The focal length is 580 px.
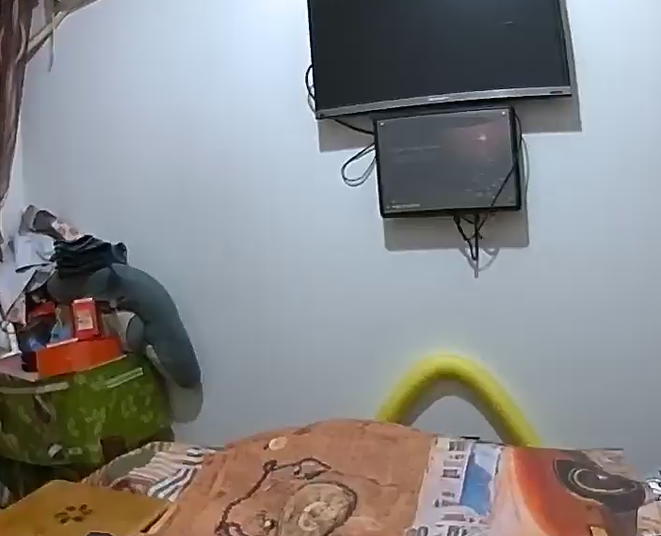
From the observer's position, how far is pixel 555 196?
1.536 metres

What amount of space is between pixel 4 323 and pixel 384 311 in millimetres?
1363

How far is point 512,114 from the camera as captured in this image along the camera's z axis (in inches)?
58.71

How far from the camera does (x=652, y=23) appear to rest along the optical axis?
1388 mm

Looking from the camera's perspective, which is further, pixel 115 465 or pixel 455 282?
pixel 455 282

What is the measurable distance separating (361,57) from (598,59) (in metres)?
0.674

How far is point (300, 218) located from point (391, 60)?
56.0 cm

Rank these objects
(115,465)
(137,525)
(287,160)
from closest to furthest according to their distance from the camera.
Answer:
(137,525) < (115,465) < (287,160)

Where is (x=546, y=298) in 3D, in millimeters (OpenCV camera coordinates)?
(607, 73, 1567)

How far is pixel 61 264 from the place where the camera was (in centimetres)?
182.0

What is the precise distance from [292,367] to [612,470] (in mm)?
1199

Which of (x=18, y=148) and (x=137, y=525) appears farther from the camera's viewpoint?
(x=18, y=148)

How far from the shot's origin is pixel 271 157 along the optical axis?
1836 millimetres

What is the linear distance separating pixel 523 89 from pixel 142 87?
4.312ft

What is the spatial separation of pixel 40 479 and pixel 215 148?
1.309 metres

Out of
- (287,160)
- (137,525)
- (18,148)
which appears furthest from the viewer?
(18,148)

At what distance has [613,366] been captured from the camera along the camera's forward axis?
4.939 ft

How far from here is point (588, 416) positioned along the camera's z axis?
1.539 m

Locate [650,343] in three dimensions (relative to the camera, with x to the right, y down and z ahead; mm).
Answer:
(902, 184, 1464)

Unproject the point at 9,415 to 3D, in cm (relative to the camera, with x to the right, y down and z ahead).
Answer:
(-111.0, 45.0, 173.6)

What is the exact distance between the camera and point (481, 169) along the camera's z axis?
1.529m

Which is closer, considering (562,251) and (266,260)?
(562,251)

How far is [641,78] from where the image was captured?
1.419m
